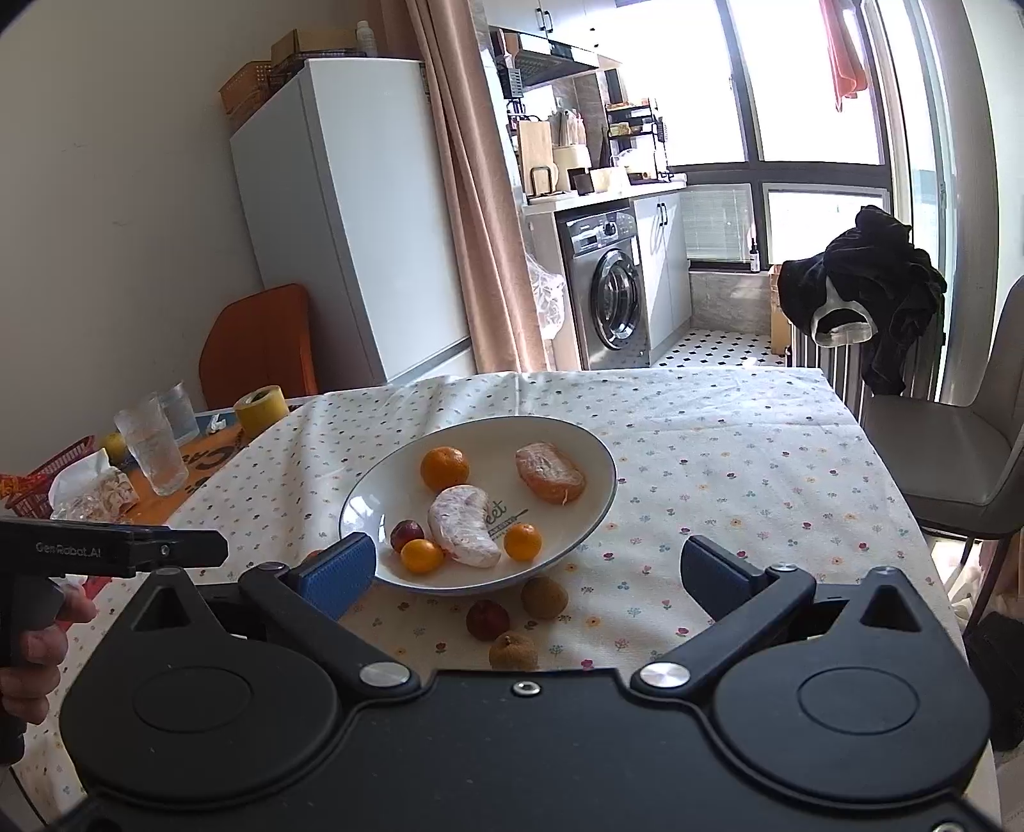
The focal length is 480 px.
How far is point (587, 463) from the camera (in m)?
0.371
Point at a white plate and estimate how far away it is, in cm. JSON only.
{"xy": [392, 495], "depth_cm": 39.1}
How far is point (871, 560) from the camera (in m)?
0.243
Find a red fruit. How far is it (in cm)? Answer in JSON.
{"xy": [485, 619], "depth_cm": 26.3}
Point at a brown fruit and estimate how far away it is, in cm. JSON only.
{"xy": [513, 651], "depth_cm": 23.2}
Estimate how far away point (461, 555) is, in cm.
31.5
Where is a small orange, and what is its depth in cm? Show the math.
Location: (446, 466)
Opposite edges: (421, 475), (467, 460)
Span in the image = √((467 - 421)² + (475 - 460)²) = 48 px
Physical span ≈ 4.1 cm
Distance = focal length · physical span / span in the image = 480 · 4.1 / 48 = 41.0 cm
